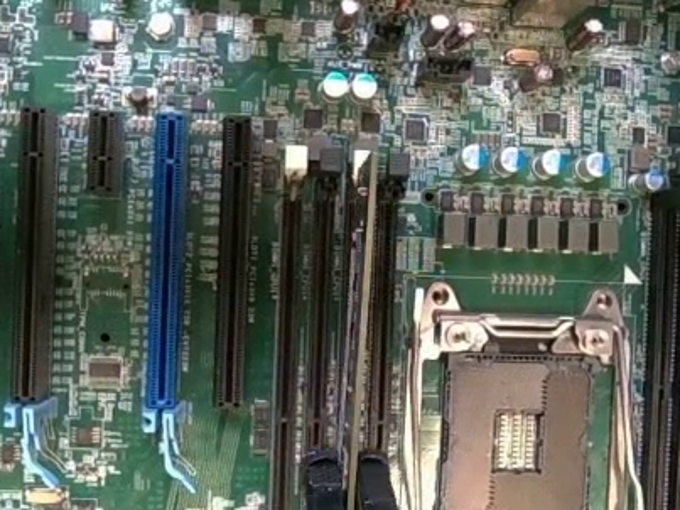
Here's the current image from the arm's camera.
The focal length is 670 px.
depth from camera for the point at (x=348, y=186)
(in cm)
21.5 centimetres

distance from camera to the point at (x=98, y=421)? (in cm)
20.4 centimetres

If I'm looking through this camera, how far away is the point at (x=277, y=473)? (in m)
0.209 metres

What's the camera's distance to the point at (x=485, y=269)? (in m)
0.224 metres

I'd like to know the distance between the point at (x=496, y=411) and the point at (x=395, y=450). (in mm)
36 millimetres

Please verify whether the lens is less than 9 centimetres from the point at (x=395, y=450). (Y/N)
N

